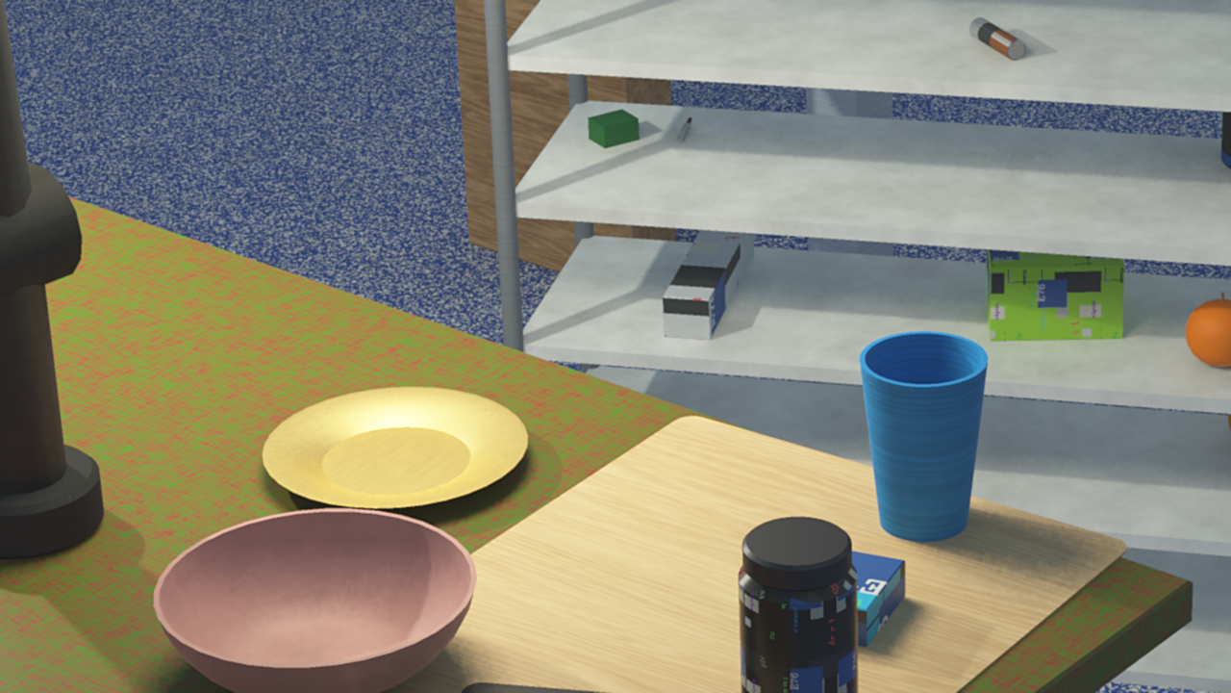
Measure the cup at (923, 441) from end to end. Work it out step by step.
Actual size ~ 12.2 cm
Opposite edges: (923, 331), (923, 541)
Size in pixels = 541 - 331 = 210 px
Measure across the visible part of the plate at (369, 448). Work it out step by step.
Actual size ~ 16.2 cm
Opposite edges: (262, 454), (527, 440)
Size in pixels = sqrt((527 - 262)**2 + (454 - 440)**2) = 265 px
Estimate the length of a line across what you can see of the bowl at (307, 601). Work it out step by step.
Actual size ~ 17.2 cm
Opposite edges: (154, 601), (470, 601)
Size in pixels = 470 - 154 = 316 px
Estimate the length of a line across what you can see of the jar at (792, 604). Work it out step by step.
Actual size ~ 6.0 cm
Opposite edges: (739, 605), (857, 604)
Size in pixels = sqrt((857 - 739)**2 + (605 - 604)**2) = 118 px
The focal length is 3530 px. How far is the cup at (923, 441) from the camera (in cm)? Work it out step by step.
Distance from the camera = focal length * actual size / size in pixels = 3530 * 12.2 / 210 = 205.1 cm
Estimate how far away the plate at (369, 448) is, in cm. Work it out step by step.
Distance from the camera = focal length * actual size / size in pixels = 3530 * 16.2 / 265 = 215.8 cm
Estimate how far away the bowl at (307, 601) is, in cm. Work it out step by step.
Distance from the camera = focal length * actual size / size in pixels = 3530 * 17.2 / 316 = 192.1 cm
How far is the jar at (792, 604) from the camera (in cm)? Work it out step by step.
Distance from the camera = focal length * actual size / size in pixels = 3530 * 6.0 / 118 = 179.5 cm
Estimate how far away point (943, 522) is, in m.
2.045
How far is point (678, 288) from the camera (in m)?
3.177
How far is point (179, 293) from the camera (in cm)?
241.1
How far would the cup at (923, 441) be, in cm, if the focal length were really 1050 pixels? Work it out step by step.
Distance from the camera = focal length * actual size / size in pixels = 1050 * 12.2 / 210 = 61.0 cm
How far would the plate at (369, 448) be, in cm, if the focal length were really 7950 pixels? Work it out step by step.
Distance from the camera = focal length * actual size / size in pixels = 7950 * 16.2 / 265 = 486.0 cm
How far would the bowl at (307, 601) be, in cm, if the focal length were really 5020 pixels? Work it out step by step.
Distance from the camera = focal length * actual size / size in pixels = 5020 * 17.2 / 316 = 273.2 cm
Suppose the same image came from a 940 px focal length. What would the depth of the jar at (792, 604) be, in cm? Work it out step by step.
Distance from the camera = focal length * actual size / size in pixels = 940 * 6.0 / 118 = 47.8 cm
